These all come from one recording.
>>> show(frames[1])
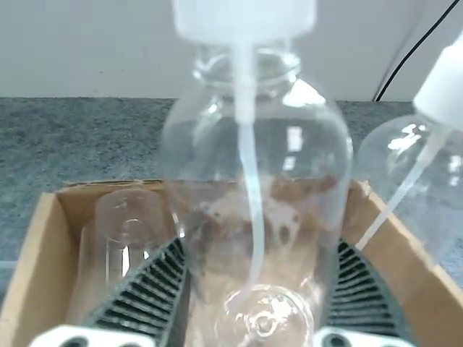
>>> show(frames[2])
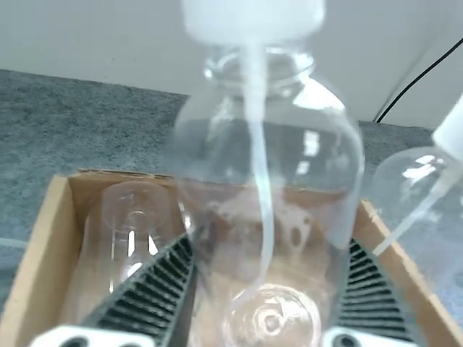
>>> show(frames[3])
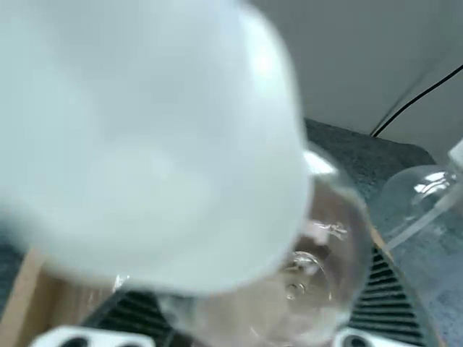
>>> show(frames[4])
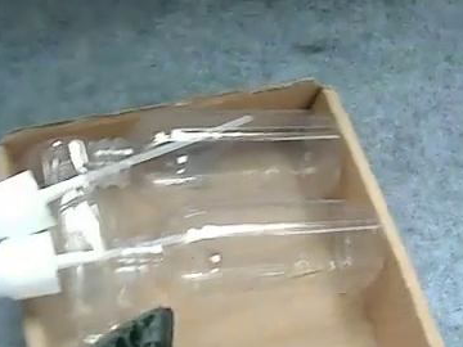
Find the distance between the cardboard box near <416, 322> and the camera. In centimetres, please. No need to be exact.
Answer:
Somewhere near 23 cm.
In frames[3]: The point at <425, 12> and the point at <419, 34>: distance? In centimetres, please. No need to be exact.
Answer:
Around 2 cm.
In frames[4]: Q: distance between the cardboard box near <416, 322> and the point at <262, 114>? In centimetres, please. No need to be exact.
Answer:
roughly 11 cm
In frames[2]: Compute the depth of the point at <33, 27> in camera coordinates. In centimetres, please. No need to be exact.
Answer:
37 cm.
